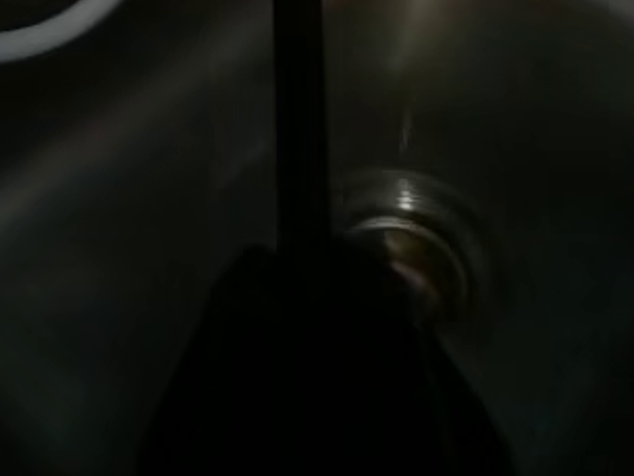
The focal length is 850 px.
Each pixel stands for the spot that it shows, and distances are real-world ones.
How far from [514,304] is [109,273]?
18.7 cm

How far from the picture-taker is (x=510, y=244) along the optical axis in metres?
0.428

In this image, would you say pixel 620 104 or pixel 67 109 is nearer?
pixel 67 109

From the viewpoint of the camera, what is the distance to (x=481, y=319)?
0.409 metres

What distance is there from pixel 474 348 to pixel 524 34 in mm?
190

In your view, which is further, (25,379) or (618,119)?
(618,119)

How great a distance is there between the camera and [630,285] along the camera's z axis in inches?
16.20

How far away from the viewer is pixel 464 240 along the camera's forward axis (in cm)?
42.8

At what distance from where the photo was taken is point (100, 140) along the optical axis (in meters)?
0.383

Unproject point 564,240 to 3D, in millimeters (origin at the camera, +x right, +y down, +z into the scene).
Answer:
(118, 0, 428)

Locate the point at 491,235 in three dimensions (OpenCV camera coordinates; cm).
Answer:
(8.4, -0.2, 43.0)

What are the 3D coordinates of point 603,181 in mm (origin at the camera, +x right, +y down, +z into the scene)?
(142, -29, 443)

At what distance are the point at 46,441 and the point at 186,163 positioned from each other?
0.143 m

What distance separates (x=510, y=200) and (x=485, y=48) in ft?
0.314

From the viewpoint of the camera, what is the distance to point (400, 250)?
0.421 meters

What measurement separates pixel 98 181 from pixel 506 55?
0.240 meters

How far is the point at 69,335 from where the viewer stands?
35.6 centimetres

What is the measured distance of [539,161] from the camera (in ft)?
1.481

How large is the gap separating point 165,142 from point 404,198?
0.402 ft

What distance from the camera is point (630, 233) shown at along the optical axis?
1.405 ft
